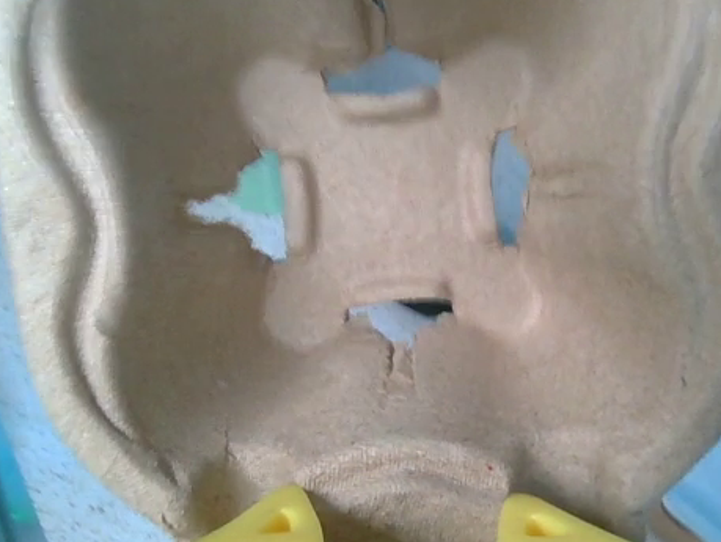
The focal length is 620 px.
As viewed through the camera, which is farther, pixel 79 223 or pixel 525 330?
pixel 525 330

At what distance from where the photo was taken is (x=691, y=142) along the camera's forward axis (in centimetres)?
8.1

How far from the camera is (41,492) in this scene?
0.426m

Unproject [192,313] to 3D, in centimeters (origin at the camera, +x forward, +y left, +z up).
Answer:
(10.7, 2.8, -0.7)

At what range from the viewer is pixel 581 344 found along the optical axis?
103 mm

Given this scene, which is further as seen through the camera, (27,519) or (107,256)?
(27,519)

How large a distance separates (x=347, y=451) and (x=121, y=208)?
1.91 inches

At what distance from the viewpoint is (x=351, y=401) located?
10.5 cm

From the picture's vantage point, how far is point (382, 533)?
0.088 meters

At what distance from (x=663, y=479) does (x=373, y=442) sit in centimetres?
4.4

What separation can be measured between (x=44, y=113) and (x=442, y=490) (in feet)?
0.247

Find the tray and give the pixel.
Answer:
(390, 220)

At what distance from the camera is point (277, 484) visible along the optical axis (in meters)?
0.097

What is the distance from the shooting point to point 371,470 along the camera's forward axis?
0.090 m

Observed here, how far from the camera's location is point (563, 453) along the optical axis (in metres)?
0.095

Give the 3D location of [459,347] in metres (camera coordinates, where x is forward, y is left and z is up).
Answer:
(0.114, -0.019, -0.015)

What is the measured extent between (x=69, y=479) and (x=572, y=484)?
0.425 m

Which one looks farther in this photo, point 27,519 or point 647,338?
point 27,519
